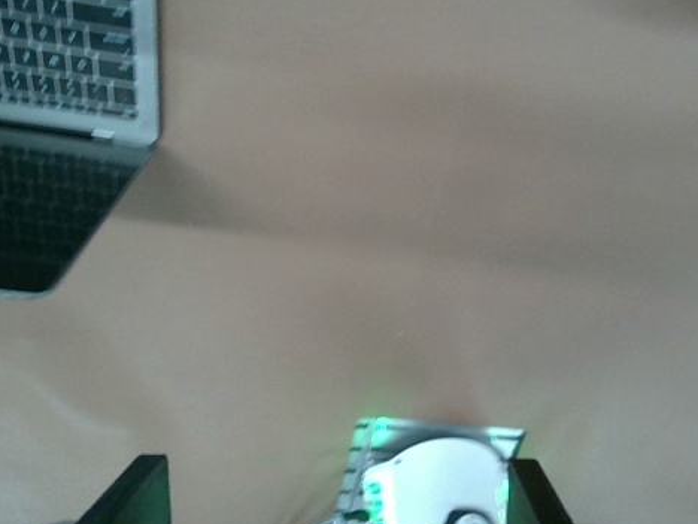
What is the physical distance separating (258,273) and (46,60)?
23.4cm

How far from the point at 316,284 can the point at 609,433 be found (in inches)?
15.78

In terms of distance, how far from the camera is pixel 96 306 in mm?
551

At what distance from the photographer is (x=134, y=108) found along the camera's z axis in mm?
445

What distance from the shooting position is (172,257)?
20.66 inches

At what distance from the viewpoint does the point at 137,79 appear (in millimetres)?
434

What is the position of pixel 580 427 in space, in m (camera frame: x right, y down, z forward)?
(0.270, 0.193, 0.655)

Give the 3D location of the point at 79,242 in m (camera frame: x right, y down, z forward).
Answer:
(-0.152, -0.011, 0.334)

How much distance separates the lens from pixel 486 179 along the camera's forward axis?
1.604 ft

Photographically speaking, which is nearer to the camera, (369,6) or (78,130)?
(369,6)

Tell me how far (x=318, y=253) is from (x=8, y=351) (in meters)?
0.323

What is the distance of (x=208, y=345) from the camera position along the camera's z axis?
0.579 m

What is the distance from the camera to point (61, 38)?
1.367ft

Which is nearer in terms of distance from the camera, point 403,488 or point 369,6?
point 369,6

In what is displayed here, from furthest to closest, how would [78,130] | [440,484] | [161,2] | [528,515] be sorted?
1. [440,484]
2. [78,130]
3. [161,2]
4. [528,515]

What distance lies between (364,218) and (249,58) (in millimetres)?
161

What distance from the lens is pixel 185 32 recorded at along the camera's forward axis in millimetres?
424

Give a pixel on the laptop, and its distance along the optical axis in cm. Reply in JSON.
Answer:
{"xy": [18, 66], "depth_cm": 42.6}
